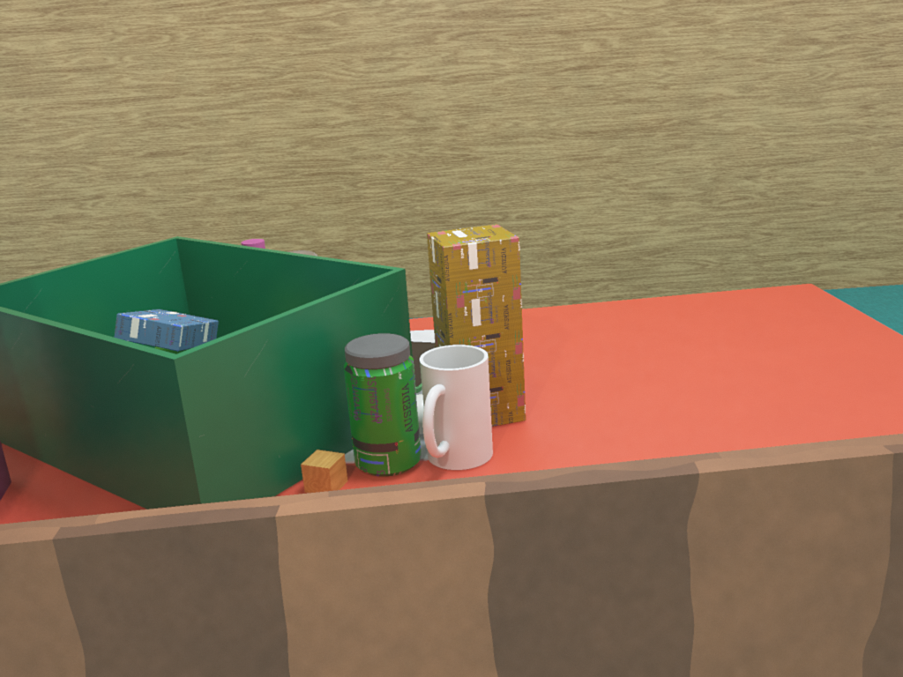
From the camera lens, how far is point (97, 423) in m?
0.820

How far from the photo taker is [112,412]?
2.610 feet

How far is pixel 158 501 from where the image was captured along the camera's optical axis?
796mm

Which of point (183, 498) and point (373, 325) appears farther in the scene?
point (373, 325)

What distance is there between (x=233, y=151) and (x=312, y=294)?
251.2 cm

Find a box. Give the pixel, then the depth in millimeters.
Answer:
(165, 329), 929 millimeters

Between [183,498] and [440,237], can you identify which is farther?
[440,237]

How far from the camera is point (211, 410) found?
74.4cm

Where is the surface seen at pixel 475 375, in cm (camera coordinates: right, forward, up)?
(2.3, 82.2, -3.6)

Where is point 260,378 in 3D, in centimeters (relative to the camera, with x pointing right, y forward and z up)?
(-17.5, 78.4, -3.7)

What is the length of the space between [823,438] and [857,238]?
3008 mm

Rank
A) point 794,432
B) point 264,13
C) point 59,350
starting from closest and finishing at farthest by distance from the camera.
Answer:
point 59,350 < point 794,432 < point 264,13

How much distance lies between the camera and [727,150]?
3392 mm

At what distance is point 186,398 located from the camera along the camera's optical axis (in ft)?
2.365

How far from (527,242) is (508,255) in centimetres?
265.1

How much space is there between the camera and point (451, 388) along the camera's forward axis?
81.9cm

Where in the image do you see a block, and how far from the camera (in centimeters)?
[324,472], 81.2 centimeters

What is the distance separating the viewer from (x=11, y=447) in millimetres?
962

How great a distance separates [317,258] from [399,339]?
0.699 feet
